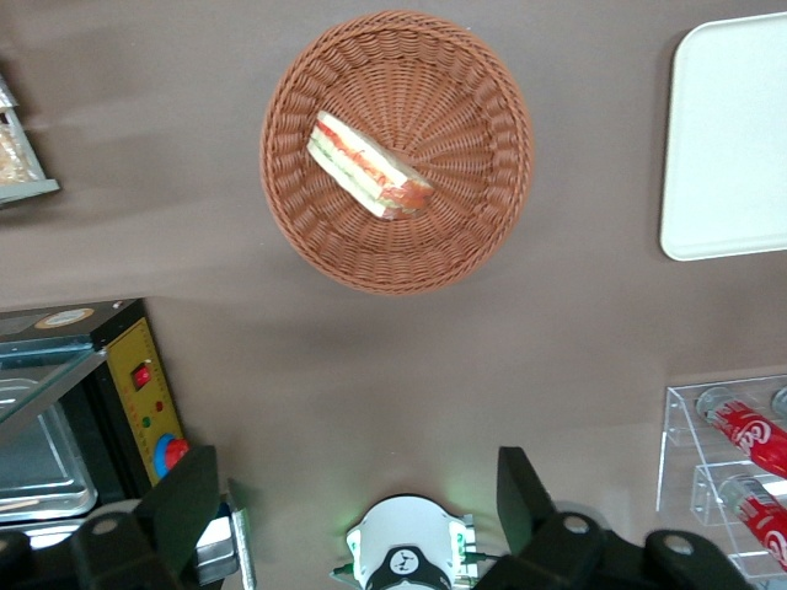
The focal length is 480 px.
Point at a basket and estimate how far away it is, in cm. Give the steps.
Position in the image: (474, 228)
Edges: (298, 252), (494, 56)
Size in pixels = sqrt((494 - 298)**2 + (252 - 56)**2) = 277 px
Actual size ~ 29.3 cm
Depth = focal length * actual size / size in pixels = 480 * 29.3 / 277 = 50.8 cm
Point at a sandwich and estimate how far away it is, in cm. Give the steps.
Position in the image: (369, 170)
Edges: (347, 192), (381, 146)
Size in pixels = sqrt((381 - 347)**2 + (192 - 146)**2) = 57 px
Actual size ~ 5.8 cm
Depth = focal length * actual size / size in pixels = 480 * 5.8 / 57 = 48.8 cm
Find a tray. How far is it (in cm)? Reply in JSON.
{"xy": [732, 135], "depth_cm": 55.0}
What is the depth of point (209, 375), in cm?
66.1
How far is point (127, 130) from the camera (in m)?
0.550
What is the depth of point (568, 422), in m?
0.687
